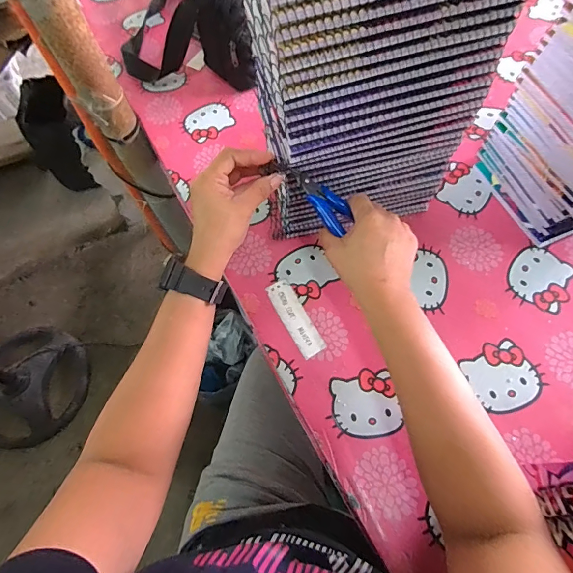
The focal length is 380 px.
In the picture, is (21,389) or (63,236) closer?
(21,389)

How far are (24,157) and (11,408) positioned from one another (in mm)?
1046

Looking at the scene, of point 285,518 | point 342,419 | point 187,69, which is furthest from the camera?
point 187,69

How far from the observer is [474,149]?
1.816 ft

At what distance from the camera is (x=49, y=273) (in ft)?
4.807

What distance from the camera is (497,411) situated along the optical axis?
412 millimetres

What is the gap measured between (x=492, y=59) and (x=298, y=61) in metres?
0.178

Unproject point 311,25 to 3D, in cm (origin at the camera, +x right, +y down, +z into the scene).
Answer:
(1.8, -18.3, 26.3)

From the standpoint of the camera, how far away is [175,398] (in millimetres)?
354

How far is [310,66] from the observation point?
0.944ft

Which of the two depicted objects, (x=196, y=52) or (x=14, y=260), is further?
(x=14, y=260)

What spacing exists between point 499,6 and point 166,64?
0.501m

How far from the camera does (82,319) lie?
142.5 cm

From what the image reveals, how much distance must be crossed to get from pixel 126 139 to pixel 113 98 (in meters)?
0.073

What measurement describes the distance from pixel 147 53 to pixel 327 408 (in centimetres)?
70.1

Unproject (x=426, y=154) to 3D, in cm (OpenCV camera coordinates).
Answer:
(15.5, -14.7, 41.5)

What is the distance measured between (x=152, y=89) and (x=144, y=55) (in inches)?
3.78

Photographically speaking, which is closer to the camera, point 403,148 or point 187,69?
point 403,148

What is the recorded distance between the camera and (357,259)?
35.2 centimetres

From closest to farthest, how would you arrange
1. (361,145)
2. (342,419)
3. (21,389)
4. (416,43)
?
1. (416,43)
2. (361,145)
3. (342,419)
4. (21,389)

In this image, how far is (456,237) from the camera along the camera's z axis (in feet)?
1.649

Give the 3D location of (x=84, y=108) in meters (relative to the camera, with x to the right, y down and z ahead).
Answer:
(-0.298, -0.263, 0.555)

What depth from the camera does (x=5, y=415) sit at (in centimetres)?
128.1
